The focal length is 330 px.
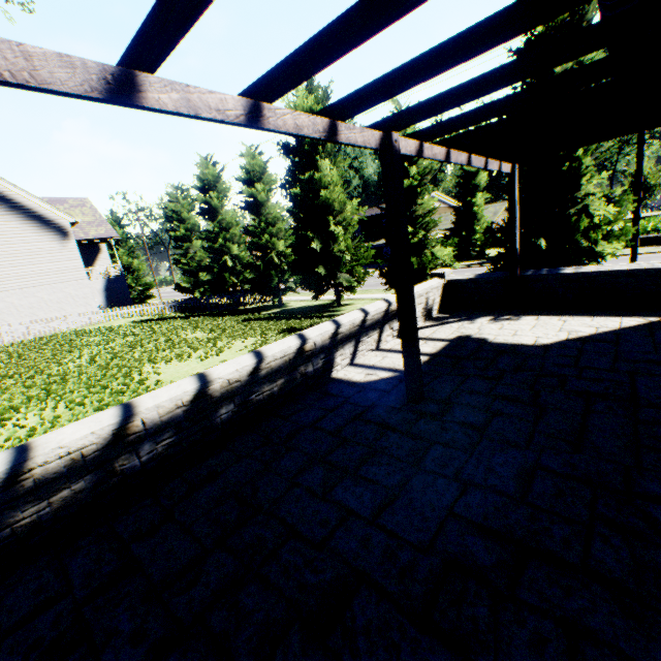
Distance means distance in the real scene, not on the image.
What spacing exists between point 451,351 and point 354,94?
4146 mm

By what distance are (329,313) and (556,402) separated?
1477 centimetres

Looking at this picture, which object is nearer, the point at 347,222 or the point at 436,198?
the point at 436,198

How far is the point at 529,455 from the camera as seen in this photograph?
9.47ft

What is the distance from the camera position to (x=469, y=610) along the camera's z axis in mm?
1804

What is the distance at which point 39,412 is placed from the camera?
5.98 m

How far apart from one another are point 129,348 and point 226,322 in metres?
4.63

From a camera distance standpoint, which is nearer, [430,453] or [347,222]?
[430,453]

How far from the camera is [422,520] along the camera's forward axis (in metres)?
2.42

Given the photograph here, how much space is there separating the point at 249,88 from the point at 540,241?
1155cm

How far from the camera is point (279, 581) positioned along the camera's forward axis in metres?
2.14

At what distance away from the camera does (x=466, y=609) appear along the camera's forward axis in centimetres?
181

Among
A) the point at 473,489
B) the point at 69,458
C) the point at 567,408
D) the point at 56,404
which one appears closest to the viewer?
the point at 473,489

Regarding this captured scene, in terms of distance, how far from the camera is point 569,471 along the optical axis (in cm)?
264

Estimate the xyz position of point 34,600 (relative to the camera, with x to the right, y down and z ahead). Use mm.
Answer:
(-2049, 1871, 2289)

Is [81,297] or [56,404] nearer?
[56,404]

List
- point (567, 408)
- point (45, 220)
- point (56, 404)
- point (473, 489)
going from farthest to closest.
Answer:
point (45, 220) → point (56, 404) → point (567, 408) → point (473, 489)

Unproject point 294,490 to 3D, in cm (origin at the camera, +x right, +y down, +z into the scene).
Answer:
(-32, 142, 294)

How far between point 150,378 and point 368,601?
22.9 ft

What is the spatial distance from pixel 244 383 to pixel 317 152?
16.7 meters

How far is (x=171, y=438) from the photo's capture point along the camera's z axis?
11.6ft

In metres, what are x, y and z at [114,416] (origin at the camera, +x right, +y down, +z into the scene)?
(-2.07, 0.82, 3.16)

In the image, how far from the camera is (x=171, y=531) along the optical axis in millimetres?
2703
